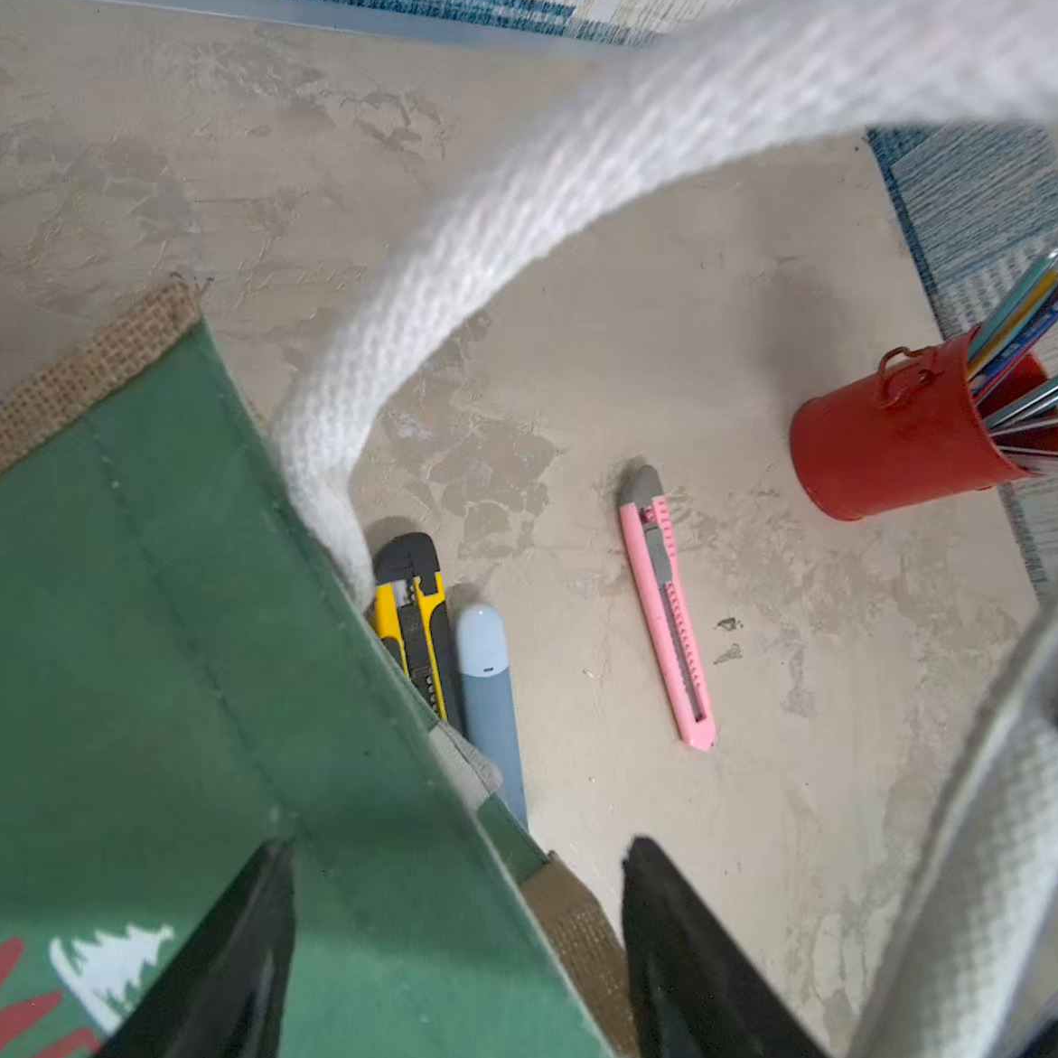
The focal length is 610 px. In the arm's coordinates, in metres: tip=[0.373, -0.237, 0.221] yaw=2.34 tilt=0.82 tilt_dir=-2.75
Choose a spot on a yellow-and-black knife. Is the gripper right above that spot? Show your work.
Yellow-and-black knife: at (416, 618)
Going straight down, the gripper lands at: (298, 759)
Offset right in the picture ~ 0.051 m
Offset up in the picture ~ 0.062 m
Picture right, in the arm's axes = (cos(yaw), sin(yaw)) = (cos(2.34), sin(2.34)) = (-0.696, 0.718)
Picture up, in the arm's axes = (-sin(yaw), cos(yaw)) = (-0.718, -0.696)
Move = offset right * picture right + offset up * picture up = 0.051 * (-0.696, 0.718) + 0.062 * (-0.718, -0.696) = (-0.080, -0.007) m
Target = tip + move = (0.373, -0.237) + (-0.080, -0.007) = (0.293, -0.244) m
Length of the move = sqrt((-0.080)**2 + (-0.007)**2) = 0.080 m
Lined up (within 0.02 m)? 0.080 >= 0.02, so no
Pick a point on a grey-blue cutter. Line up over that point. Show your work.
Grey-blue cutter: at (488, 689)
Going straight down, the gripper lands at: (298, 759)
Offset right in the picture ~ 0.089 m
Offset up in the picture ~ 0.030 m
Picture right, in the arm's axes = (cos(yaw), sin(yaw)) = (cos(2.34), sin(2.34)) = (-0.696, 0.718)
Picture up, in the arm's axes = (-sin(yaw), cos(yaw)) = (-0.718, -0.696)
Move = offset right * picture right + offset up * picture up = 0.089 * (-0.696, 0.718) + 0.030 * (-0.718, -0.696) = (-0.083, 0.043) m
Target = tip + move = (0.373, -0.237) + (-0.083, 0.043) = (0.290, -0.194) m
Length of the move = sqrt((-0.083)**2 + 0.043**2) = 0.093 m
Lined up before the move (within 0.02 m)? 0.093 >= 0.02, so no
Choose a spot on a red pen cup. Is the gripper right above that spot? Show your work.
Red pen cup: at (890, 444)
Going straight down, the gripper lands at: (298, 759)
Offset right in the picture ~ 0.359 m
Offset up in the picture ~ 0.175 m
Picture right, in the arm's axes = (cos(yaw), sin(yaw)) = (cos(2.34), sin(2.34)) = (-0.696, 0.718)
Picture up, in the arm's axes = (-sin(yaw), cos(yaw)) = (-0.718, -0.696)
Move = offset right * picture right + offset up * picture up = 0.359 * (-0.696, 0.718) + 0.175 * (-0.718, -0.696) = (-0.376, 0.136) m
Target = tip + move = (0.373, -0.237) + (-0.376, 0.136) = (-0.003, -0.101) m
Length of the move = sqrt((-0.376)**2 + 0.136**2) = 0.400 m
Lined up (within 0.02 m)? 0.400 >= 0.02, so no
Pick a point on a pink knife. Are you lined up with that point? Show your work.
Pink knife: at (667, 609)
Going straight down, the gripper lands at: (298, 759)
Offset right in the picture ~ 0.213 m
Offset up in the picture ~ 0.075 m
Picture right, in the arm's axes = (cos(yaw), sin(yaw)) = (cos(2.34), sin(2.34)) = (-0.696, 0.718)
Picture up, in the arm's axes = (-sin(yaw), cos(yaw)) = (-0.718, -0.696)
Move = offset right * picture right + offset up * picture up = 0.213 * (-0.696, 0.718) + 0.075 * (-0.718, -0.696) = (-0.202, 0.101) m
Target = tip + move = (0.373, -0.237) + (-0.202, 0.101) = (0.171, -0.136) m
Length of the move = sqrt((-0.202)**2 + 0.101**2) = 0.226 m
Lined up (within 0.02 m)? 0.226 >= 0.02, so no
